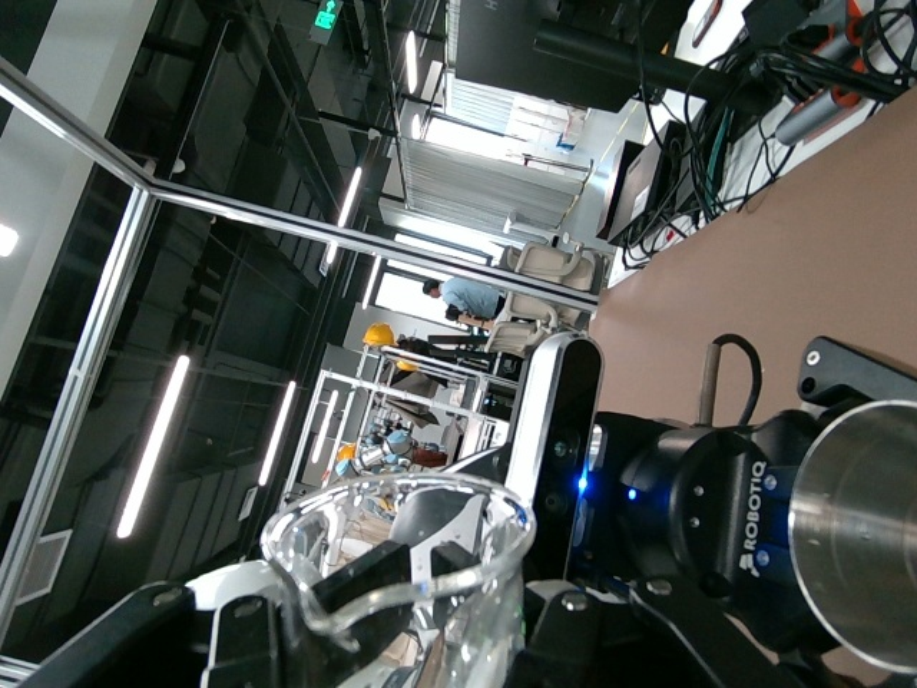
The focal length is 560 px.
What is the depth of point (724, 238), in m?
0.75
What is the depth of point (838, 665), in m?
0.37
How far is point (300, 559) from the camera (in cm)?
12.3
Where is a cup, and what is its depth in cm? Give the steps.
Pixel: (399, 566)
Edge pixels: (282, 580), (522, 580)
Apparent span = 522 − 282 = 240 px
Physical span ≈ 5.0 cm
Depth = focal length × physical span / apparent span = 560 × 5.0 / 240 = 11.7 cm
